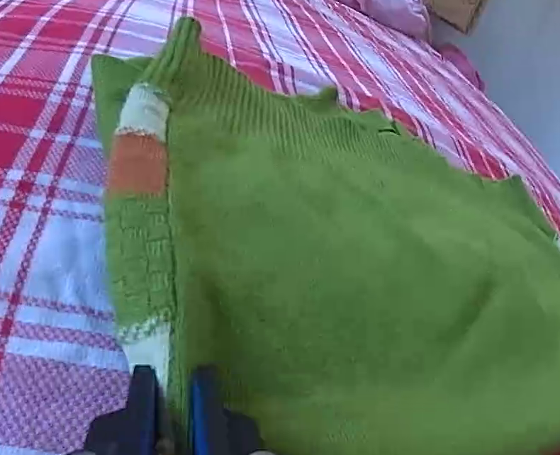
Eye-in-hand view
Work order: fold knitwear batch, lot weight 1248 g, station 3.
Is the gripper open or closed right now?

The gripper looks slightly open, with a gap between its two dark fingers.

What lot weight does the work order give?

1248 g

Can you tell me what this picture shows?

It shows a green knitted garment lying on a plaid bedspread, with a gripper's dark fingers at the bottom edge.

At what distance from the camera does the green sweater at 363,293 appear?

17.4cm

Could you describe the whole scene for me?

A green knitted garment with a ribbed edge and a side strip of white, orange and green is spread on a red, white and purple plaid cover. Two dark gripper fingers reach in from the bottom, near the strip. Some pinkish items and a pale wall are visible toward the top right.

